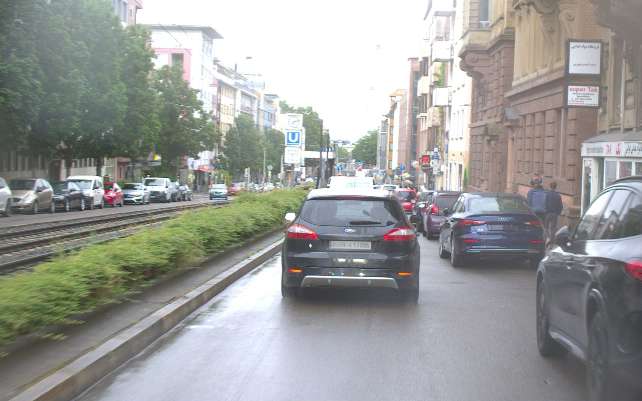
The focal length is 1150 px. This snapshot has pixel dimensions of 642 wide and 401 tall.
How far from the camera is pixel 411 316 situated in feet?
45.1

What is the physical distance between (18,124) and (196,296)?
40514 mm

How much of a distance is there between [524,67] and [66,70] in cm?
2467

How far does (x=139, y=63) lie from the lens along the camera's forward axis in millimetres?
75678

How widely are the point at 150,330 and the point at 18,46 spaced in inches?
1837

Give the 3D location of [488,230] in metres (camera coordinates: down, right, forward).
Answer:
(0.62, 3.13, 21.16)

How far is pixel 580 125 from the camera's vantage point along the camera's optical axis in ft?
101

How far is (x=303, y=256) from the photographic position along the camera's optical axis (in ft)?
45.7

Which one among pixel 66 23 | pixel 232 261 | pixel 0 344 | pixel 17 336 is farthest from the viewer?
pixel 66 23

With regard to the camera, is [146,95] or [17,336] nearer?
[17,336]

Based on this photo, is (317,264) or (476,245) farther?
(476,245)

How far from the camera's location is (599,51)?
26.5 meters

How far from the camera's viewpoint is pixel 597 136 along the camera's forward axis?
29.9m

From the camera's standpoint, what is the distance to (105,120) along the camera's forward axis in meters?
65.6

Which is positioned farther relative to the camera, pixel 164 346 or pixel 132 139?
pixel 132 139

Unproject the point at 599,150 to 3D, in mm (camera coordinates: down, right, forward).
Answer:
(-1056, 6455, 26329)

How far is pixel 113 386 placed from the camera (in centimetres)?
824

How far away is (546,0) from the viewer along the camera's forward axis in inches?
1320

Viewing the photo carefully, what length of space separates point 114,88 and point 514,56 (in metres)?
32.9

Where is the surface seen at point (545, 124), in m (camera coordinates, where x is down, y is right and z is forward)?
(-2.38, 7.55, 38.24)

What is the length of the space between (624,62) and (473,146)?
3774 centimetres

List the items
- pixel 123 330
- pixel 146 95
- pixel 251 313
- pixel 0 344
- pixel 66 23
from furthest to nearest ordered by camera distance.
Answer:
pixel 146 95 > pixel 66 23 > pixel 251 313 > pixel 123 330 > pixel 0 344

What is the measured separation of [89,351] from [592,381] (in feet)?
12.2
